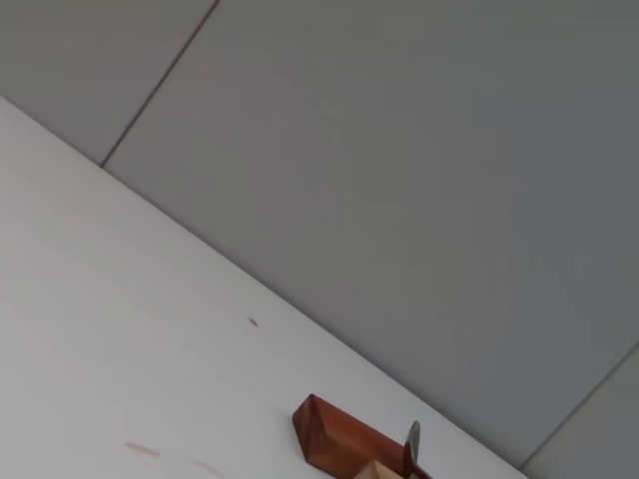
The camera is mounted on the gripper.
**Question:** Camera-to-orange-red block located at (334,439) range? (Unit: centimetres) Roughly is fine. Spell it out.
**Answer:** twenty-five centimetres

**Question:** Camera-to-point at (99,292) range? (Unit: centimetres) Roughly is fine. Spell it out.
**Answer:** twenty-six centimetres

**Question:** Camera-to-point at (582,214) range? (Unit: centimetres) Roughly is fine. Spell it out.
**Answer:** forty-four centimetres

**Question:** Camera-to-point at (426,151) range? (Unit: centimetres) Roughly is fine. Spell it out.
**Answer:** forty-two centimetres

**Question:** Camera-to-point at (368,278) range? (Unit: centimetres) Roughly is fine. Spell it out.
**Answer:** forty-five centimetres

**Question:** Camera-to-point at (46,274) range? (Unit: centimetres) Roughly is fine. Spell it out.
**Answer:** twenty-four centimetres

**Question:** Looking at this photo, what's the depth of the point at (454,59)? (Unit: centimetres) Roughly is fine. Spell it out.
**Answer:** forty-one centimetres

**Question:** distance from camera to the point at (524,442)? (Unit: centimetres) Roughly is fine. Spell it out.
**Answer:** forty-eight centimetres

